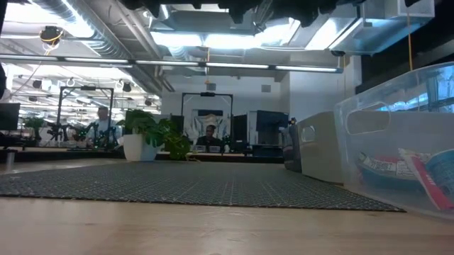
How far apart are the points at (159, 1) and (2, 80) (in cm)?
30.7
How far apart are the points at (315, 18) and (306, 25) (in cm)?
2.3
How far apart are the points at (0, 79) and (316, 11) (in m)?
0.545
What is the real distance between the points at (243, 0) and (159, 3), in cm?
13.3
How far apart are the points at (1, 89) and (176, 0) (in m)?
0.344
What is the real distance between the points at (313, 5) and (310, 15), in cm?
2.0
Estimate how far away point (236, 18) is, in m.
0.400
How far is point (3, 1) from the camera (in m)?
0.398
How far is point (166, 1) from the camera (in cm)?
35.9
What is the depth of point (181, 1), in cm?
35.5
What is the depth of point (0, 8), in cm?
39.5
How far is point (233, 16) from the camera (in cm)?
39.9
